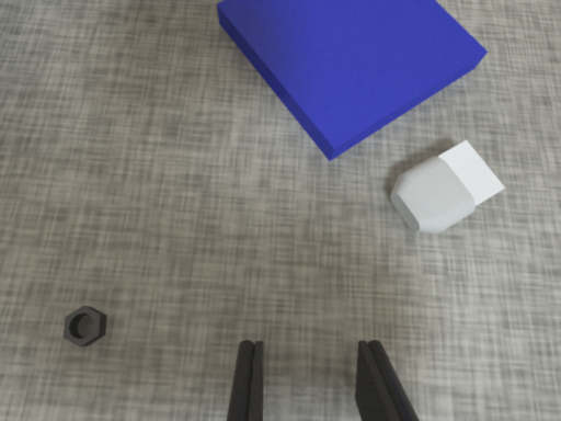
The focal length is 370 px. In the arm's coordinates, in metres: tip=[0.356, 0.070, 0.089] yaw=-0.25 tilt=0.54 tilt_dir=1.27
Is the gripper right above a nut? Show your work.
Nut: at (75, 321)
Going straight down, the gripper lands at: (307, 367)
Offset right in the picture ~ -0.067 m
Offset up in the picture ~ 0.013 m
Picture right, in the arm's axes = (cos(yaw), sin(yaw)) = (cos(-0.25), sin(-0.25)) = (0.969, -0.247)
Picture up, in the arm's axes = (-sin(yaw), cos(yaw)) = (0.247, 0.969)
Move = offset right * picture right + offset up * picture up = -0.067 * (0.969, -0.247) + 0.013 * (0.247, 0.969) = (-0.062, 0.029) m
New position = tip + move = (0.356, 0.070) + (-0.062, 0.029) = (0.294, 0.099) m
Distance to move = sqrt((-0.062)**2 + 0.029**2) = 0.068 m
Lined up (within 0.02 m)? 0.068 >= 0.02, so no
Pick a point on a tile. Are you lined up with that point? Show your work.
Tile: at (350, 59)
Going straight down, the gripper lands at: (307, 367)
Offset right in the picture ~ 0.016 m
Offset up in the picture ~ 0.102 m
Picture right, in the arm's axes = (cos(yaw), sin(yaw)) = (cos(-0.25), sin(-0.25)) = (0.969, -0.247)
Picture up, in the arm's axes = (-sin(yaw), cos(yaw)) = (0.247, 0.969)
Move = offset right * picture right + offset up * picture up = 0.016 * (0.969, -0.247) + 0.102 * (0.247, 0.969) = (0.041, 0.095) m
New position = tip + move = (0.356, 0.070) + (0.041, 0.095) = (0.397, 0.165) m
Distance to move = sqrt(0.041**2 + 0.095**2) = 0.103 m
Lined up (within 0.02 m)? 0.103 >= 0.02, so no
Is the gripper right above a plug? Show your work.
Plug: at (444, 189)
Going straight down, the gripper lands at: (307, 367)
Offset right in the picture ~ 0.043 m
Offset up in the picture ~ 0.052 m
Picture right, in the arm's axes = (cos(yaw), sin(yaw)) = (cos(-0.25), sin(-0.25)) = (0.969, -0.247)
Picture up, in the arm's axes = (-sin(yaw), cos(yaw)) = (0.247, 0.969)
Move = offset right * picture right + offset up * picture up = 0.043 * (0.969, -0.247) + 0.052 * (0.247, 0.969) = (0.055, 0.040) m
New position = tip + move = (0.356, 0.070) + (0.055, 0.040) = (0.411, 0.110) m
Distance to move = sqrt(0.055**2 + 0.040**2) = 0.068 m
Lined up (within 0.02 m)? 0.068 >= 0.02, so no
